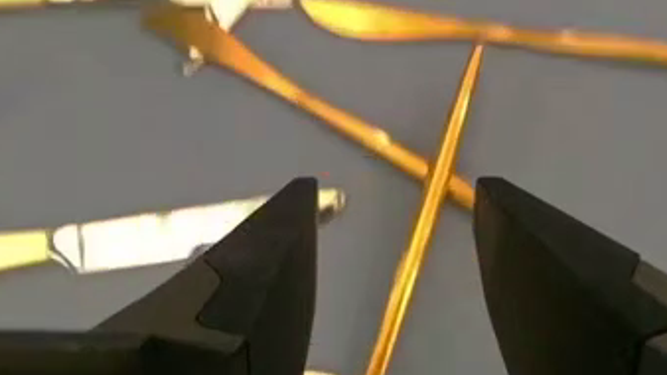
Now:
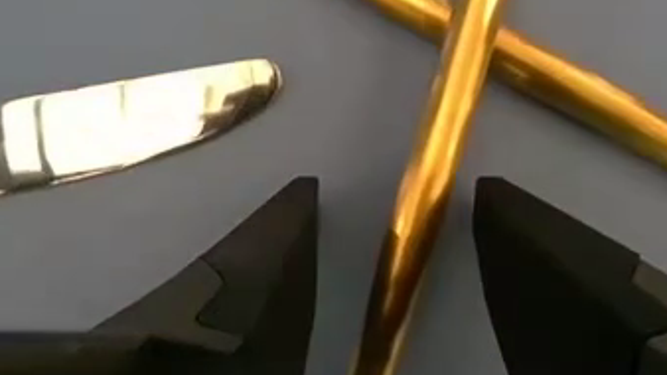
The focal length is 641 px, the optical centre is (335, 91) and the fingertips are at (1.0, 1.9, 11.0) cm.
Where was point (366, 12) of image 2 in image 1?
[387, 169]
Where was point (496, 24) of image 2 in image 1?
[451, 173]
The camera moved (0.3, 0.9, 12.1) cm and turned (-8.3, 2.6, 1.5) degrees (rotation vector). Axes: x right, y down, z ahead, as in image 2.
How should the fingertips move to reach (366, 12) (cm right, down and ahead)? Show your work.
Same point in image 1: (387, 169)
Lens distortion: small
Corrected for the turn = (387, 169) rotated by (8.3, -2.6, -1.5) degrees = (358, 75)
Parallax in y = 75 - 12 = 63 px
Pixels from centre = 75 - 91 = -16 px
Depth = (focal length * move down - pixels from centre * move ahead) / parallax = (641 * 0.9 - (-16) * 12.1) / 63 = (576.9 - (-193.6)) / 63 = 770.5 / 63 = 12.2 cm
Right of the camera = (x - centre x) * depth / focal length = (366 - 335) * 12.2 / 641 = 0.6 cm
Down from the camera = (y - centre y) * depth / focal length = (12 - 91) * 12.2 / 641 = -1.5 cm
Offset = (right, down, depth) - fingertips = (0.6, -1.5, 12.2) - (1.0, 1.9, 11.0) = (-0.4, -3.4, 1.2) cm
Would the fingertips close on that exact spot? no
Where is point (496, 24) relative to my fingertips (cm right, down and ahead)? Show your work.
Same point in image 1: (451, 173)
Lens distortion: small
Corrected for the turn = (451, 173) rotated by (8.3, -2.6, -1.5) degrees = (421, 77)
Parallax in x = 421 - 496 = -75 px
Pixels from centre = 421 - 335 = 86 px
Depth = (focal length * move right - pixels from centre * move ahead) / parallax = (641 * 0.3 - 86 * 12.1) / (-75) = (192.3 - 1040.6) / (-75) = -848.3 / (-75) = 11.3 cm
Right of the camera = (x - centre x) * depth / focal length = (496 - 335) * 11.3 / 641 = 2.8 cm
Down from the camera = (y - centre y) * depth / focal length = (24 - 91) * 11.3 / 641 = -1.2 cm
Offset = (right, down, depth) - fingertips = (2.8, -1.2, 11.3) - (1.0, 1.9, 11.0) = (1.8, -3.1, 0.3) cm
Would the fingertips close on that exact spot? no
